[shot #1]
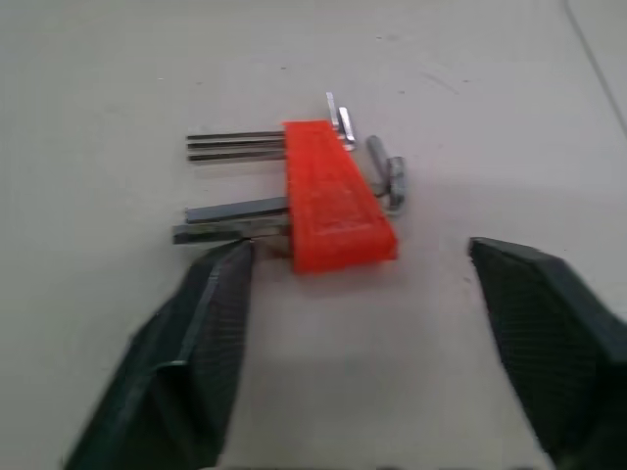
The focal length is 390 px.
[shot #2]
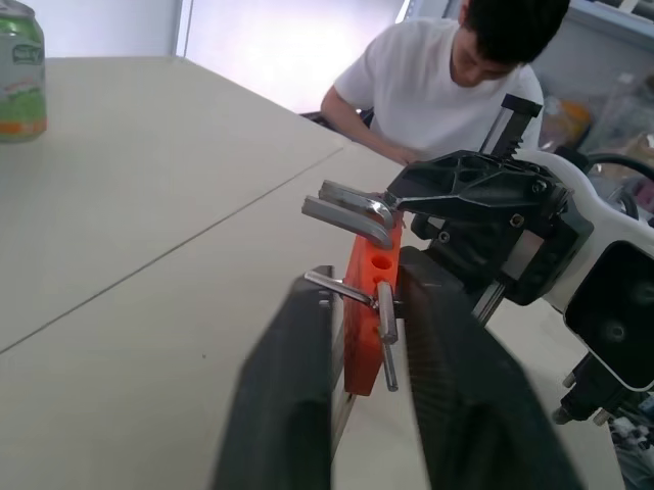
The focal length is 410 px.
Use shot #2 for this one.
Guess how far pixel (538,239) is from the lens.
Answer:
151mm
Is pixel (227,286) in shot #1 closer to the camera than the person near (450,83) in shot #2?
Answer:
Yes
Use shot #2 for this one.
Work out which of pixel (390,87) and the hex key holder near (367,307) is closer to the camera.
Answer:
The hex key holder near (367,307)
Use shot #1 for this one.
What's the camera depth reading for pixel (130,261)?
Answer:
102mm
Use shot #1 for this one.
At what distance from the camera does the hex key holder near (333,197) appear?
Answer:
106mm
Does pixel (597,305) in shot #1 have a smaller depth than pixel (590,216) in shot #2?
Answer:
Yes
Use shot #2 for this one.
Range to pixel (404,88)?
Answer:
878mm
